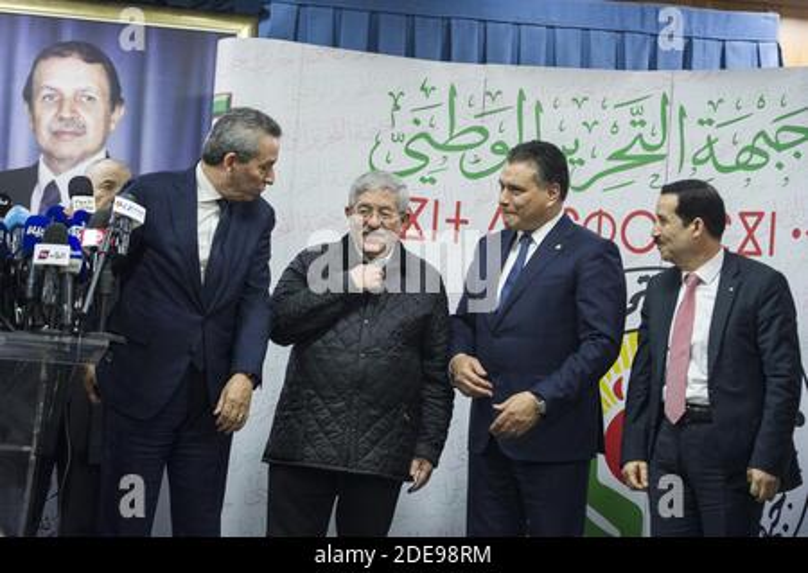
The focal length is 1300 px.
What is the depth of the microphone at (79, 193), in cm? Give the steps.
Edge pixels: (81, 175), (81, 210)
Physical span across the line of sight ≈ 9.0 cm
Apparent span = 210 − 175 = 35 px
Depth = focal length × physical span / apparent span = 1300 × 9.0 / 35 = 334.3 cm
